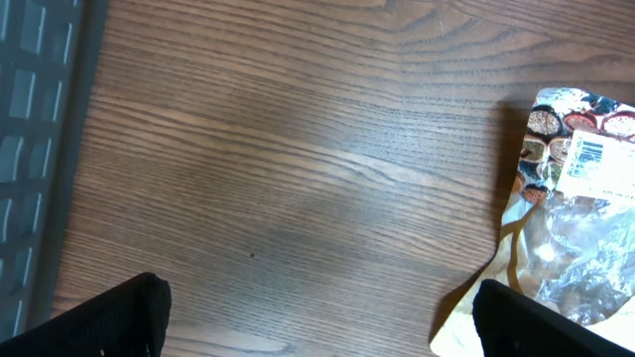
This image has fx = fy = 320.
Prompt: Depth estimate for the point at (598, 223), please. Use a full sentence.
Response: The point at (598, 223) appears at a camera distance of 21.1 cm.

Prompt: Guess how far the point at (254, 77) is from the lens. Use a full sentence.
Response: In camera coordinates, the point at (254, 77) has a depth of 24.8 cm.

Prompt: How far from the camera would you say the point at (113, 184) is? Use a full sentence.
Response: Along the camera's viewing axis, the point at (113, 184) is 25.4 cm out.

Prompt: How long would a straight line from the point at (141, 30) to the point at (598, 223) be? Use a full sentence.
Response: As the crow flies, the point at (141, 30) to the point at (598, 223) is 35.5 cm.

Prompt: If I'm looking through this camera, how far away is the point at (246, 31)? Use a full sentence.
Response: The photo places the point at (246, 31) at a depth of 24.5 cm.

